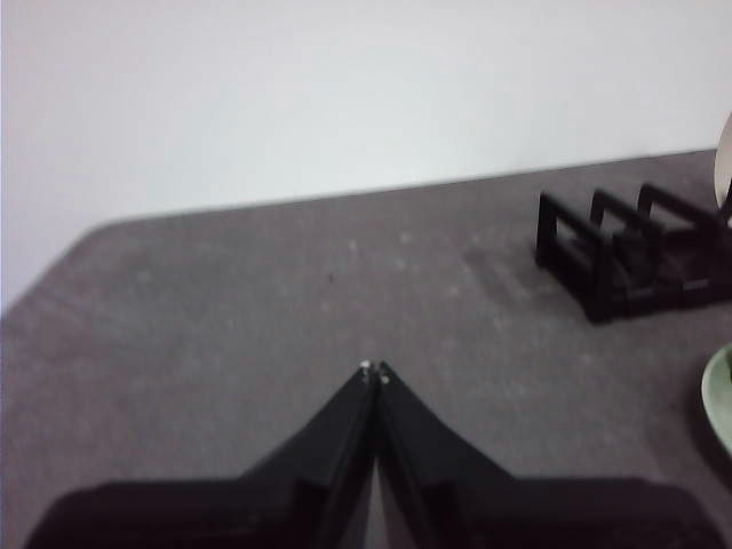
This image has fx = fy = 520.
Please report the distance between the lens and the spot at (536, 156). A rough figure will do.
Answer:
around 80 cm
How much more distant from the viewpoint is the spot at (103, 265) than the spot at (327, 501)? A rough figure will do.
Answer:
around 54 cm
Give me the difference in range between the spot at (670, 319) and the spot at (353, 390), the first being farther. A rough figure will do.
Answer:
around 31 cm
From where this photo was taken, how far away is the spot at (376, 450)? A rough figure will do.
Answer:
around 12 cm
